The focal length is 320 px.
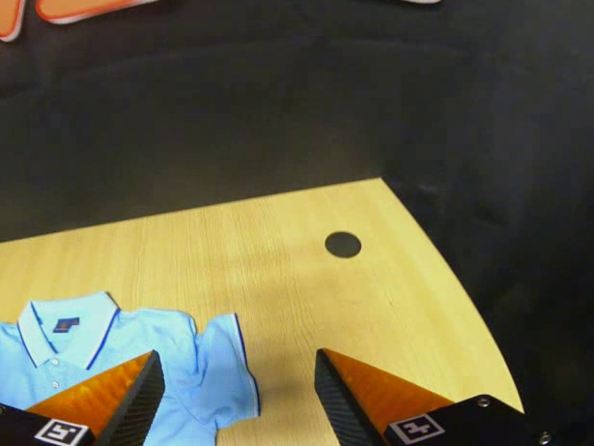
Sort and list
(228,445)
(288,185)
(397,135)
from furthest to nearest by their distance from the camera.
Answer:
(288,185) → (397,135) → (228,445)

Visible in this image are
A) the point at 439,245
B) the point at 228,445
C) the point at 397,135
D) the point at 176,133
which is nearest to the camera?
the point at 228,445

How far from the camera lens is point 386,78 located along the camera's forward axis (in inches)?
13.61

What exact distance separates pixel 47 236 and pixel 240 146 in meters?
0.418

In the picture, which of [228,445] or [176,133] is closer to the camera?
[228,445]

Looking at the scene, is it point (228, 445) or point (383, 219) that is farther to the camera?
point (383, 219)

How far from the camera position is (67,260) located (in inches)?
15.88

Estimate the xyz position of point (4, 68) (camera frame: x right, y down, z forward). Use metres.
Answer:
(-0.305, -0.200, 0.179)

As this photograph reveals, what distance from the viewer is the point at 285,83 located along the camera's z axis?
1.064ft

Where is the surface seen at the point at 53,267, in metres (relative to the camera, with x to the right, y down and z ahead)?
(-0.395, 0.087, 0.390)

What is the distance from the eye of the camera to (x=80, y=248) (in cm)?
42.8

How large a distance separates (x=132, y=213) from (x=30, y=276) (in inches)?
8.97

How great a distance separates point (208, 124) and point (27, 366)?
0.438 metres

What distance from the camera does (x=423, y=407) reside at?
0.086 m

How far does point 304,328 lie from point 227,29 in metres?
0.375

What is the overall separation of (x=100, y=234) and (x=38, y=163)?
191 millimetres

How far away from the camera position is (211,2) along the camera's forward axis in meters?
0.221

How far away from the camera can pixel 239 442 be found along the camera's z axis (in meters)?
0.227

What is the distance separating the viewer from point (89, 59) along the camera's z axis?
0.225 metres

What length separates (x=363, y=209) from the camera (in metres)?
0.498

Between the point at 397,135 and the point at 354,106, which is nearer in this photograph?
the point at 354,106

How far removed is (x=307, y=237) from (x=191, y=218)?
0.638 ft

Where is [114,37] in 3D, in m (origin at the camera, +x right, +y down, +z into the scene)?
(-0.169, -0.214, 0.216)
